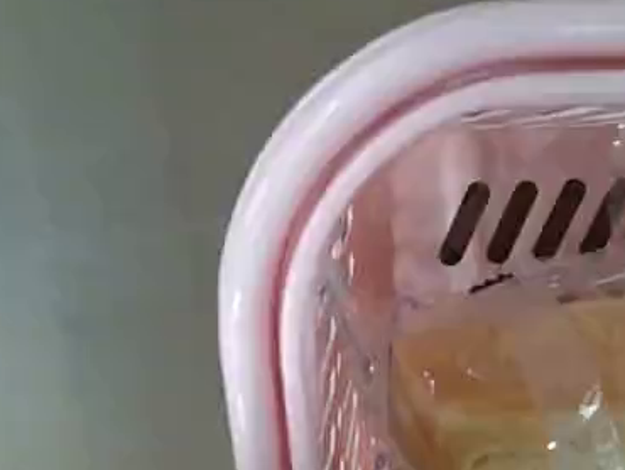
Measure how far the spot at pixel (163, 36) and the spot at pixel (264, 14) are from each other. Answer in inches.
Around 1.5 inches.
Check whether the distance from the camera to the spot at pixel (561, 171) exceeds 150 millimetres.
yes
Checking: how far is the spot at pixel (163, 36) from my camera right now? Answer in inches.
9.5 inches or so.
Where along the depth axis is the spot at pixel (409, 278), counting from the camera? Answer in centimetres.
Roughly 24.6 centimetres from the viewpoint.
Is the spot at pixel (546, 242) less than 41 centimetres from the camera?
yes
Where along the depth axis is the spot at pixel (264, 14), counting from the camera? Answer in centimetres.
Looks like 23.7 centimetres.
